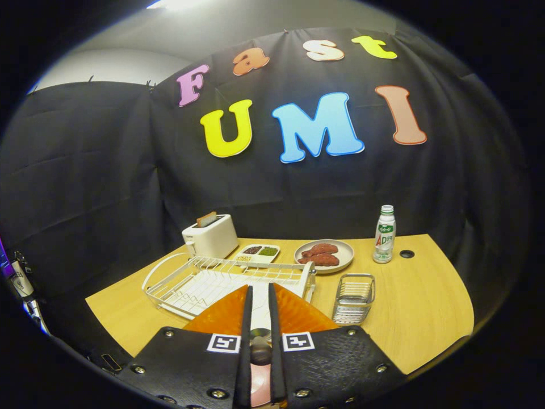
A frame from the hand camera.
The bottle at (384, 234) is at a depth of 18 inches.
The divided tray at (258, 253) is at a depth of 26 inches.
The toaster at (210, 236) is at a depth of 24 inches.
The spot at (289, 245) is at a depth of 29 inches.
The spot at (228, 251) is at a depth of 28 inches.
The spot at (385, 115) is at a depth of 21 inches.
